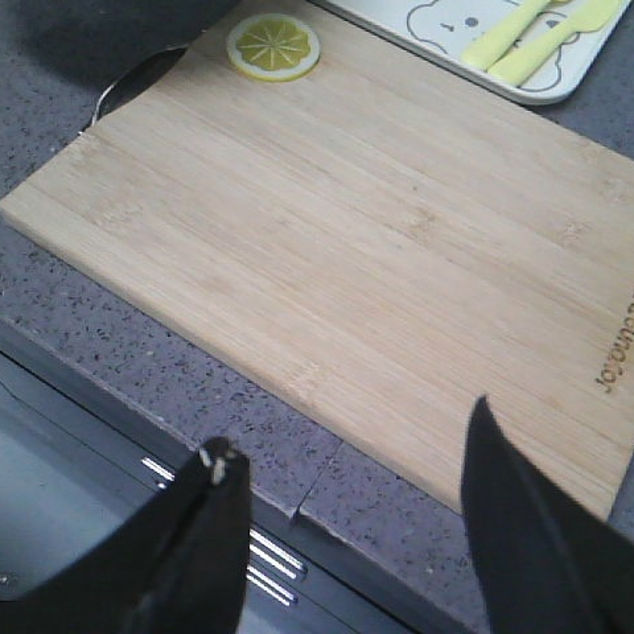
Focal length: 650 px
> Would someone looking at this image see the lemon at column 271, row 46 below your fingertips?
no
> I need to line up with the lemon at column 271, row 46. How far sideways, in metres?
0.048 metres to the left
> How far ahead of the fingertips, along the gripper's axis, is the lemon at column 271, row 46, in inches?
~13.3 inches
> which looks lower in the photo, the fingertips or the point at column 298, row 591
the point at column 298, row 591
